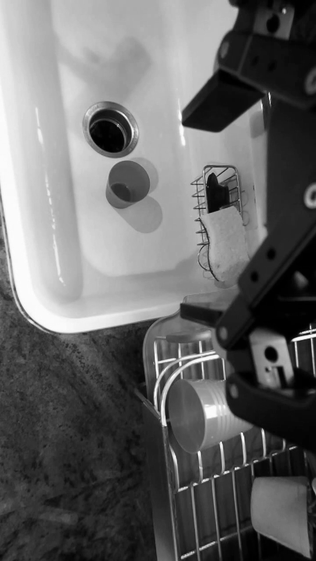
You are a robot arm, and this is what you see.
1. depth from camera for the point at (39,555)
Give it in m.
0.398 m.
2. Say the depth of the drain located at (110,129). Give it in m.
I'd estimate 0.672 m.
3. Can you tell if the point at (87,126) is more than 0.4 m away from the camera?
Yes
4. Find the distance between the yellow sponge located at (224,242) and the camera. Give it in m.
Roughly 0.554 m from the viewpoint.
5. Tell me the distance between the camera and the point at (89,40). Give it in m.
Depth: 0.646 m.
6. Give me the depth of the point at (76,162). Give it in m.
It's 0.633 m away.
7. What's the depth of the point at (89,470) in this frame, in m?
Around 0.418 m.
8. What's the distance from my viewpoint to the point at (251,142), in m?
Roughly 0.577 m.
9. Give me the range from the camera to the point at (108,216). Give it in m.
Looks like 0.654 m.
